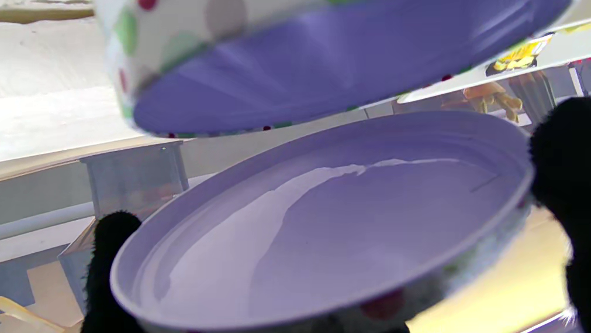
[INFO] the surface at (429, 105) distance to camera: 59.6 cm
[INFO] farther one between the surface at (6, 243) and the surface at (26, 48): the surface at (6, 243)
[INFO] less depth (the surface at (85, 24) vs the surface at (5, 188)): the surface at (85, 24)
[INFO] point-to-point distance the surface at (54, 255)–the surface at (85, 24): 34.8 cm
[INFO] the surface at (5, 188) → the surface at (483, 79) length: 61.4 cm
[INFO] range to the surface at (54, 255): 38.8 cm
[INFO] distance from camera to the surface at (483, 79): 40.2 cm
